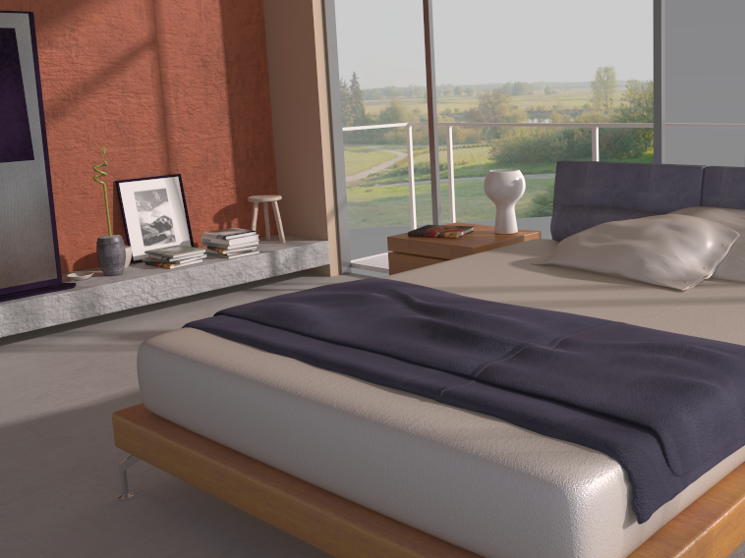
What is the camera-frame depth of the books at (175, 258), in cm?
572.8
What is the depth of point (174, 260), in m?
5.730
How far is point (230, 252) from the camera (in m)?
5.984
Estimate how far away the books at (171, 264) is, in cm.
572.8
